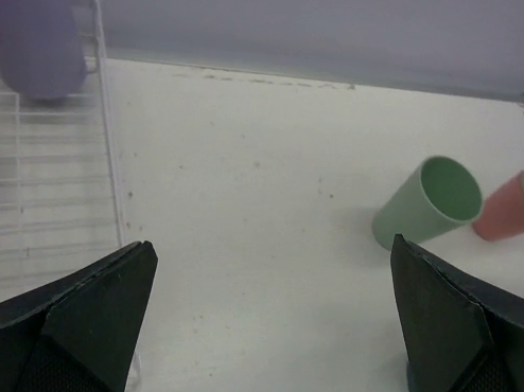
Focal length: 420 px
**To spot the green tumbler at (431, 216) near the beginning of an edge-to-edge sweep of the photo, should the sweep begin at the right or left edge?**
right

**For someone behind the camera facing the same way, is the lilac plastic tumbler at (33, 27) on their right-hand side?**
no

**If you edit the photo so the green tumbler at (431, 216) and the lilac plastic tumbler at (33, 27) trade places, would the lilac plastic tumbler at (33, 27) then be on the left or right of the green tumbler at (431, 216)?**
right

**Tearing strips off a print of this image starting at its bottom, which of the green tumbler at (431, 216) or the lilac plastic tumbler at (33, 27) is torn away first?**
the green tumbler

**To shove the dish rack at (42, 216) toward the middle of the image, which side of it do you press on, right or left?**
left

